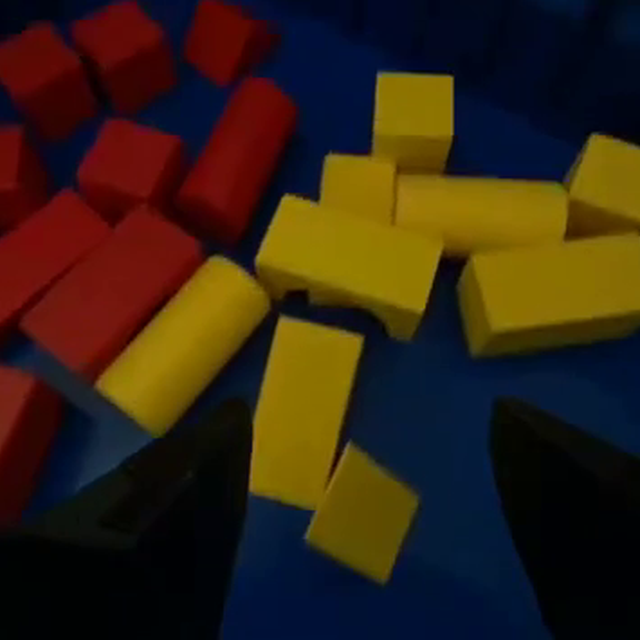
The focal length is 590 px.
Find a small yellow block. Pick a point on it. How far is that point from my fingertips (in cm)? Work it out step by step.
Where the fingertips would meet: pixel (372, 417), depth ≈ 10.9 cm
Small yellow block: pixel (359, 523), depth ≈ 18.6 cm
Ahead = object depth - fingertip depth = 18.6 - 10.9 = 7.7 cm
Right of the fingertips ≈ 0.3 cm
Down from the fingertips ≈ 4.7 cm
Straight-line distance = sqrt(ahead^2 + right^2 + down^2) = sqrt(7.7^2 + 0.3^2 + 4.7^2) = 9.0 cm
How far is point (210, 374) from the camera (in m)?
0.20
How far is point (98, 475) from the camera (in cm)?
20.1
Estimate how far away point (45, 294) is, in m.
0.21
